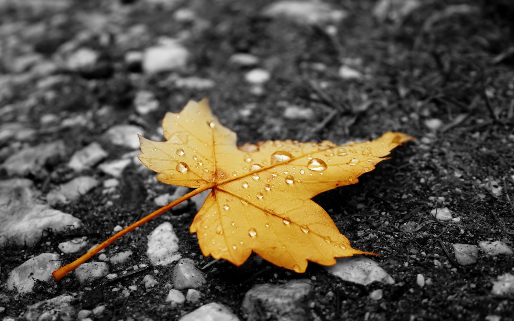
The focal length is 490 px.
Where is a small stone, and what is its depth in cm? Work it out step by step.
Position in the image: (359, 270)
Endpoints: (326, 266), (393, 279)
Span in pixels = √((393 - 326)² + (279 - 266)²) = 68 px
Real span ≈ 2.0 cm
Depth = focal length × real span / span in pixels = 490 × 2.0 / 68 = 14.4 cm
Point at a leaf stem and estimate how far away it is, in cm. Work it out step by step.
Position in the image: (124, 230)
Endpoints: (53, 276), (214, 183)
Span in pixels = √((214 - 53)² + (276 - 183)²) = 186 px
Real span ≈ 5.3 cm
Depth = focal length × real span / span in pixels = 490 × 5.3 / 186 = 14.0 cm
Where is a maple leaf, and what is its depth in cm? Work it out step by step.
Position in the image: (256, 188)
Endpoints: (143, 163), (410, 140)
Span in pixels = √((410 - 143)² + (163 - 140)²) = 268 px
Real span ≈ 8.0 cm
Depth = focal length × real span / span in pixels = 490 × 8.0 / 268 = 14.6 cm
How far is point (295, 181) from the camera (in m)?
0.146
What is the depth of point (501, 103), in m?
0.196
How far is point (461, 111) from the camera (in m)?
0.198
